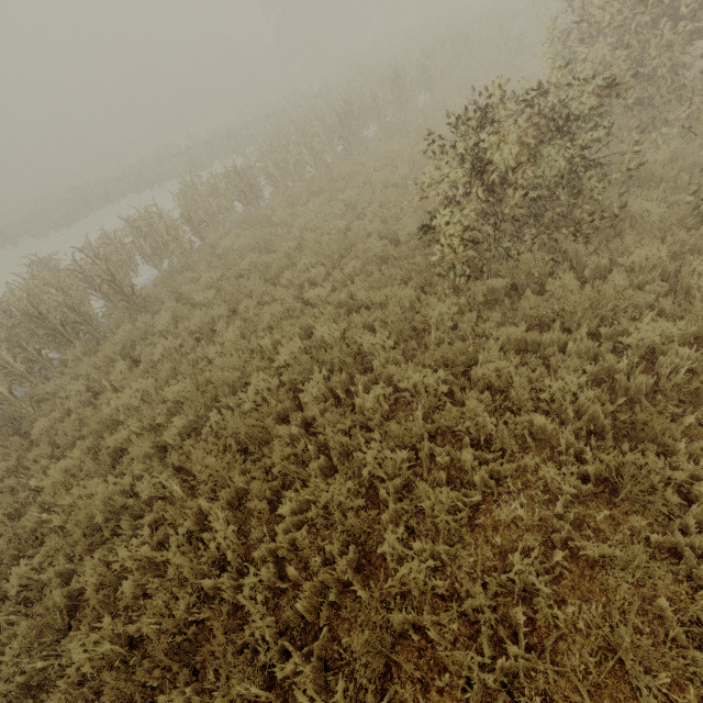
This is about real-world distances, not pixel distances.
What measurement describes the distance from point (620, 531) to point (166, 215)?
14.2 m

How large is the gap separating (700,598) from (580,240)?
465 centimetres

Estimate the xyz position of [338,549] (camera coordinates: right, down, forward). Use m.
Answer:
(-0.14, 2.13, 3.77)

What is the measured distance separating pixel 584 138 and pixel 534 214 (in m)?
1.26

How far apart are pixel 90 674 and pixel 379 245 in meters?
7.51

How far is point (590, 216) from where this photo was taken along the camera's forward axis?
17.4 ft

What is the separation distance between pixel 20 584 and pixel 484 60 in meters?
23.0

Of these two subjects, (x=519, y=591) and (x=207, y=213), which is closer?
(x=519, y=591)

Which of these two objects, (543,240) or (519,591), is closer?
(519,591)

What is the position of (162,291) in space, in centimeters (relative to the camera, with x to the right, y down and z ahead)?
(-530, -167, 983)

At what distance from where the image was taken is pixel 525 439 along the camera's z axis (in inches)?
162

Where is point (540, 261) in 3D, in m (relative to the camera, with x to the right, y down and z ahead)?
(2.98, -1.41, 5.52)

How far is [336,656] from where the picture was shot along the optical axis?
3.29 m

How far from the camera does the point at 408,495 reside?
4105 mm

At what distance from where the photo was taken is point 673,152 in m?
6.33

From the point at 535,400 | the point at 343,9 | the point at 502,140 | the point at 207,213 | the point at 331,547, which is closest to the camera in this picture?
the point at 331,547

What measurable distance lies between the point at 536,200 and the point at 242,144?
75.5 feet

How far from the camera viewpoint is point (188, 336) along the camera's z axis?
7.78 metres

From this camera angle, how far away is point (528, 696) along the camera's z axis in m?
2.73

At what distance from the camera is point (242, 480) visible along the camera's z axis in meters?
4.73

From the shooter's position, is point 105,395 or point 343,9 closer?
point 105,395

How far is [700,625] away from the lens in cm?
261

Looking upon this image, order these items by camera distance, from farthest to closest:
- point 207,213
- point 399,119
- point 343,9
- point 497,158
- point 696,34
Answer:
point 343,9 → point 399,119 → point 207,213 → point 696,34 → point 497,158
